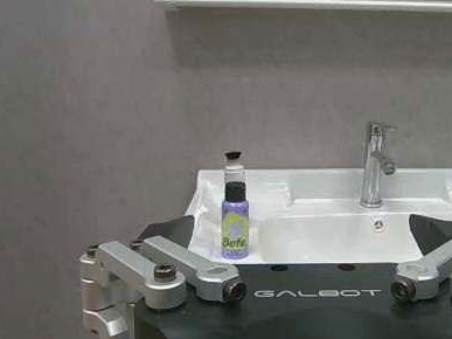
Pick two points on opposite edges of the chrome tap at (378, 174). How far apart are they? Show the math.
Real size ≈ 19.4 cm
Opposite edges: (375, 207), (383, 123)
Apparent size = √((383 - 375)² + (207 - 123)²) = 84 px
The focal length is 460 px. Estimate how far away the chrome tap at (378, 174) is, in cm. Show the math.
Depth = focal length · real size / apparent size = 460 · 19.4 / 84 = 106.2 cm
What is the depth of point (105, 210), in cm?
107.6
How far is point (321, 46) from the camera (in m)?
1.071
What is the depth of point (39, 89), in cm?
103.8
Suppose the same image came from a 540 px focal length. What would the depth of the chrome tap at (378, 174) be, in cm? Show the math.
Depth = focal length · real size / apparent size = 540 · 19.4 / 84 = 124.7 cm
